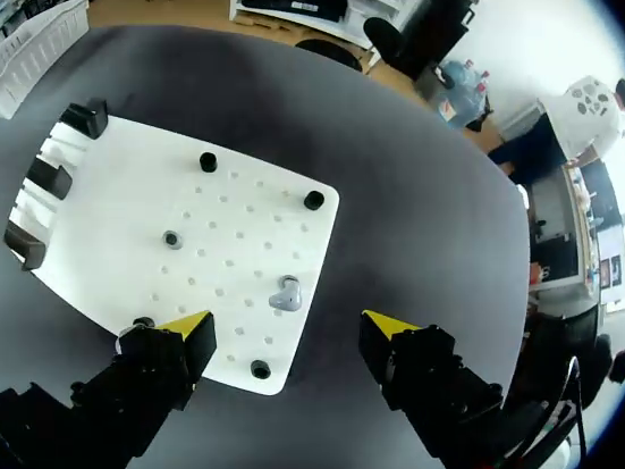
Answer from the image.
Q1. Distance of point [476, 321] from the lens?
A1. 0.213 m.

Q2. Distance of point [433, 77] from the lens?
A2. 1.316 m.

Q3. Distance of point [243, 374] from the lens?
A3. 0.133 m.

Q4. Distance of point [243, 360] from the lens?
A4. 0.136 m.

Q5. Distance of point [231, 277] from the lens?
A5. 0.147 m.

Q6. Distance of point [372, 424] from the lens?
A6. 0.155 m.

